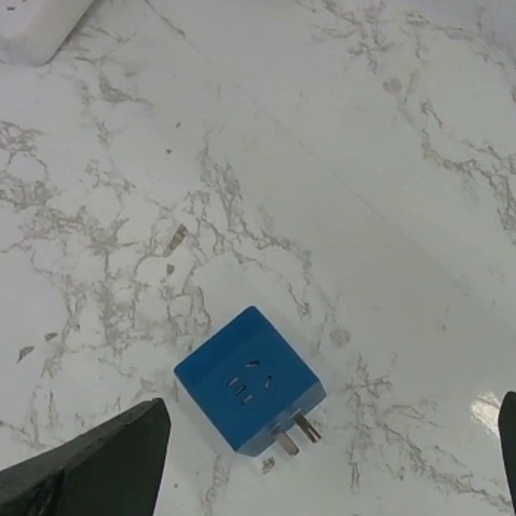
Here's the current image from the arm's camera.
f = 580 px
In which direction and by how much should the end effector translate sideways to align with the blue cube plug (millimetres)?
Left by 46 millimetres.
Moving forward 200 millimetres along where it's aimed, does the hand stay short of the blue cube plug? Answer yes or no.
No.
